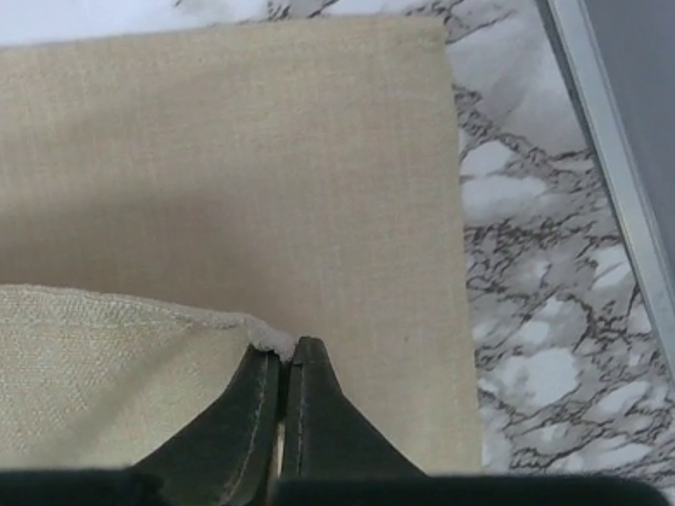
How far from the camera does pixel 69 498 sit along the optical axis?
33 millimetres

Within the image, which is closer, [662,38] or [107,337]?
[107,337]

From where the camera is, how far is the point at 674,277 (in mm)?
246

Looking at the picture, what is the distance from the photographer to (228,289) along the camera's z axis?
0.210 meters

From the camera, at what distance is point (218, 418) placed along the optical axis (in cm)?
9.7

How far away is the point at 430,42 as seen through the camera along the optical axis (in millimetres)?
210

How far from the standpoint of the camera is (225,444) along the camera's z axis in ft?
0.287

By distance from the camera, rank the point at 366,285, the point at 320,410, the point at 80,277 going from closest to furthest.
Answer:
the point at 320,410 < the point at 80,277 < the point at 366,285

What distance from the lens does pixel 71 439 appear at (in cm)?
19.1

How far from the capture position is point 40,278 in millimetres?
197

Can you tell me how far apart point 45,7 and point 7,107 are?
0.030 m

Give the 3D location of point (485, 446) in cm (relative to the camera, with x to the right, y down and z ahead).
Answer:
(5.3, 6.9, 24.1)

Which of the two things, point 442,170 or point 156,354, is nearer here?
point 156,354

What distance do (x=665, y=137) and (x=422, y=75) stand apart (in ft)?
0.291

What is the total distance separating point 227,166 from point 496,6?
0.320 ft

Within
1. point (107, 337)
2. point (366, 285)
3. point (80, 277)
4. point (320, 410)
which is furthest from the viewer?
point (366, 285)

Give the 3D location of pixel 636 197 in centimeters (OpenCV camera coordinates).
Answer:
(10.3, -1.9, 23.7)

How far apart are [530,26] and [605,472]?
163 millimetres

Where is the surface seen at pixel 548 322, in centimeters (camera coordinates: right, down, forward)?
(7.3, 2.4, 23.7)

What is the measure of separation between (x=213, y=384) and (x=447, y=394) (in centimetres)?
8.9

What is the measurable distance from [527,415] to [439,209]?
0.083 meters

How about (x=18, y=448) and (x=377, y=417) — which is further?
(x=377, y=417)

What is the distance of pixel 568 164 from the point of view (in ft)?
0.748
